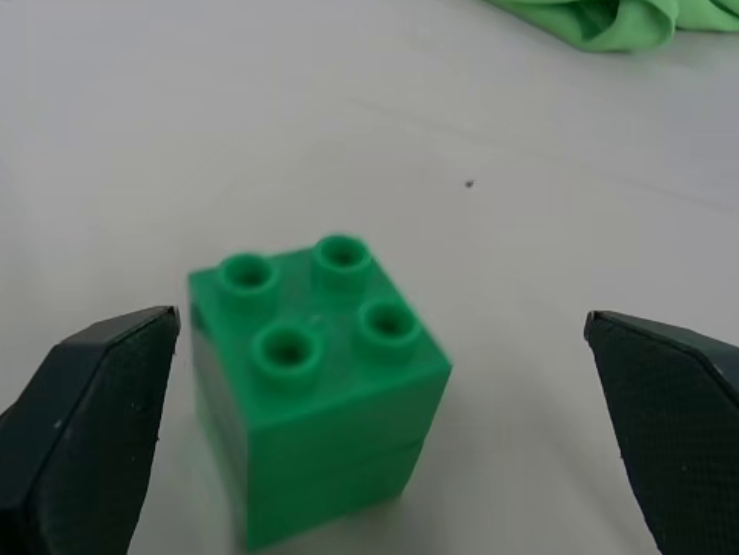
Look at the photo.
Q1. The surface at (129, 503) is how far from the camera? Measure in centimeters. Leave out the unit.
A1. 7.4

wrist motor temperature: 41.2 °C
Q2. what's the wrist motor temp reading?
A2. 41.2 °C

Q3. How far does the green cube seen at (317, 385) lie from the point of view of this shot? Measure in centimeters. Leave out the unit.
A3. 8.5

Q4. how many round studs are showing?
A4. Four studs

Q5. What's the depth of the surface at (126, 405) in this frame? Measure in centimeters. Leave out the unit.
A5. 7.5

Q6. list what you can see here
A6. Green toy bricks, green fabric, a pale surface, a small dark speck and two dark gripper fingers.

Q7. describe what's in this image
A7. A green toy brick stack sits on a pale surface between two dark gripper fingers, with some green fabric at the top right.

